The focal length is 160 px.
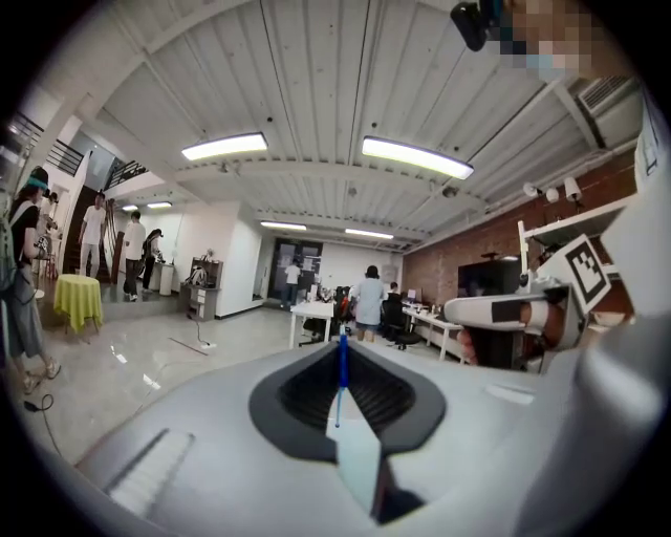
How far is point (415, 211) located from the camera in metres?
2.696

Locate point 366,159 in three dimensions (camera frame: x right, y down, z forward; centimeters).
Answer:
(37.9, -147.6, 190.7)

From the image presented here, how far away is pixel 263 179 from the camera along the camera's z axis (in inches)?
100.43

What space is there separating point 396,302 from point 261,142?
10.091 ft

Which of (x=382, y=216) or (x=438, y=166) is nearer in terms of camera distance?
(x=438, y=166)

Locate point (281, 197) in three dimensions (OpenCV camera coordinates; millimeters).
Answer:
(-1257, -1536, 3197)

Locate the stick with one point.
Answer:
(343, 367)

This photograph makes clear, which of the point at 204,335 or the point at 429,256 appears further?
the point at 429,256

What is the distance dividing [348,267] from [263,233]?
2.880 meters

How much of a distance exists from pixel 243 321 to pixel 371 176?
12.700 feet

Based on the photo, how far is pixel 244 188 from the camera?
2724 millimetres

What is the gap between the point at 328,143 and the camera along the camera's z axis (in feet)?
5.503

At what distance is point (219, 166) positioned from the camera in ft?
5.480

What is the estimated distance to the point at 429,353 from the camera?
104.37 inches

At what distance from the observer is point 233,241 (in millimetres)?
3229

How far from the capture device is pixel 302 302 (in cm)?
284.8

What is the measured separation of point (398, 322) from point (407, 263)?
2767mm

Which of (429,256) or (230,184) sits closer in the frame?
(230,184)
